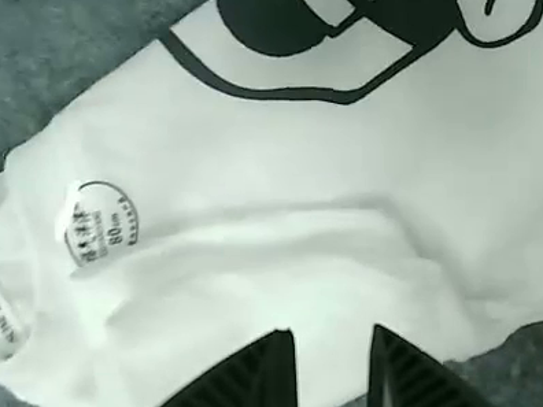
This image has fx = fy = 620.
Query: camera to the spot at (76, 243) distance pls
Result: 7.4 in
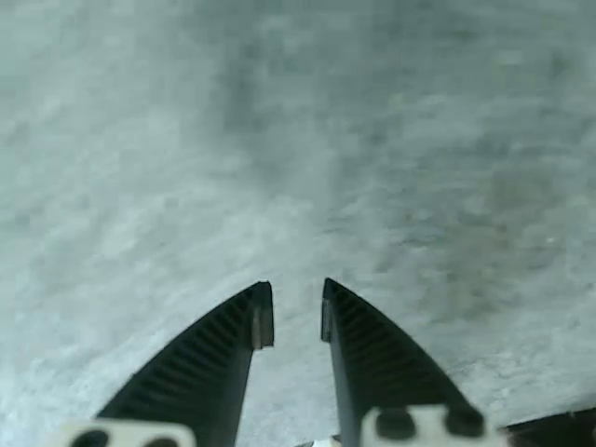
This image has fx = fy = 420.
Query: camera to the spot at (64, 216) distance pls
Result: 5.3 in
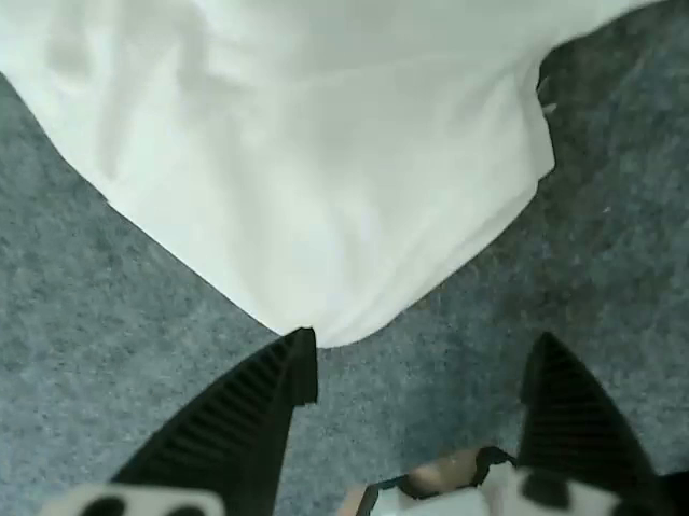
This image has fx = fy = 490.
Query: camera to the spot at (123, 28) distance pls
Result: 5.6 in
